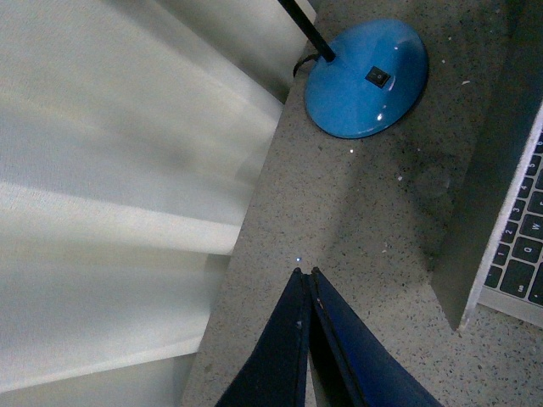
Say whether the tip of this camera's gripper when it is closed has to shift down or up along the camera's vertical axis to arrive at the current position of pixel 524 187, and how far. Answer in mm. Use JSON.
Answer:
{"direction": "up", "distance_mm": 38}

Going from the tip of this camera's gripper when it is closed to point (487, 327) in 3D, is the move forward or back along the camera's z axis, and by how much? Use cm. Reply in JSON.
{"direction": "forward", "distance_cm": 16.8}

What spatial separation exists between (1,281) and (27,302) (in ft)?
0.090

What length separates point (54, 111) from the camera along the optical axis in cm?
27.5

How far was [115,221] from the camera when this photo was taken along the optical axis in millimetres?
308

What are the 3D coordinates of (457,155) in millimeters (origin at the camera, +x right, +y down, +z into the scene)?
(172, -49, 311)

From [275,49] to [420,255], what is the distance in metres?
0.327

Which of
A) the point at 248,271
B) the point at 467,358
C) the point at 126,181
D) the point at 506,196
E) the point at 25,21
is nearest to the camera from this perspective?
the point at 506,196

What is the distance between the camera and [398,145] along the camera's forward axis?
0.346m

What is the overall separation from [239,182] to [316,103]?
0.489ft

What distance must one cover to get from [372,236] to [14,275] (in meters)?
0.321

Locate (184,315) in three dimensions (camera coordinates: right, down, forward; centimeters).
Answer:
(-10.8, 13.3, 42.0)

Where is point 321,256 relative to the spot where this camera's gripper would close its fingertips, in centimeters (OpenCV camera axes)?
(4.5, 3.1, 26.8)

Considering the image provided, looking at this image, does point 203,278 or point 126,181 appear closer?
point 126,181

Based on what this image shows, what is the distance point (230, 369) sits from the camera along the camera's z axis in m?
0.411

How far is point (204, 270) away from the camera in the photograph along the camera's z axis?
453 mm

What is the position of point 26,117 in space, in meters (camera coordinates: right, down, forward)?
(-0.187, -0.070, 0.256)

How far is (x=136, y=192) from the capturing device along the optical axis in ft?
1.047

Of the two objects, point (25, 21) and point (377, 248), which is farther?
point (377, 248)

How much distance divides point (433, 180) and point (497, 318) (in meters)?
0.128

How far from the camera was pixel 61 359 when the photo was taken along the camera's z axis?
29.9 cm

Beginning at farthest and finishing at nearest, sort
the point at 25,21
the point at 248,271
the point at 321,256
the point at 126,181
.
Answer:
the point at 248,271 > the point at 321,256 > the point at 126,181 > the point at 25,21

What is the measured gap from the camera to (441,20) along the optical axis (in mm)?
347

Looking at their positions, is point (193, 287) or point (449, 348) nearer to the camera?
point (449, 348)

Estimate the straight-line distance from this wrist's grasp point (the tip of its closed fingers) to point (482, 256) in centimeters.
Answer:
5.7

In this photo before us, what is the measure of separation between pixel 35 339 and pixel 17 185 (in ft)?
0.454

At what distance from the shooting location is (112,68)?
297 millimetres
